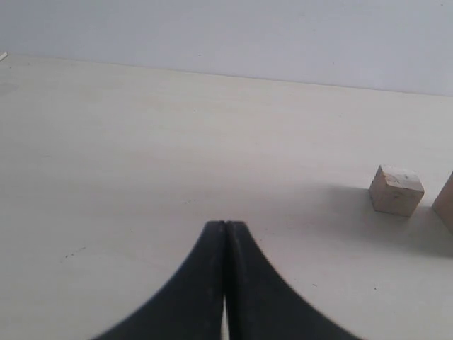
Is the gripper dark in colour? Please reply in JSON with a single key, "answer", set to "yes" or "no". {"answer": "yes"}
Forward distance along the approach axis, fingertips to the smallest cube seen at (396, 190)? 24 cm.
Please say whether the smallest cube seen at (396, 190) lies to the right of the robot's hand. (yes/no) Yes.
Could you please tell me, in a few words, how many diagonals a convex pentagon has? Five diagonals.
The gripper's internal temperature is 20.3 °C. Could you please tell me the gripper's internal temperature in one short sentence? The gripper's internal temperature is 20.3 °C.
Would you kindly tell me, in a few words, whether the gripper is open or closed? It appears closed.
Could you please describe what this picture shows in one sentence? A dark gripper points over a mostly empty pale tabletop, with a small brownish block and part of another at the right edge.
What is the forward (approach-axis) distance from the jaw tips to the large cube seen at (446, 202)? 25 cm.
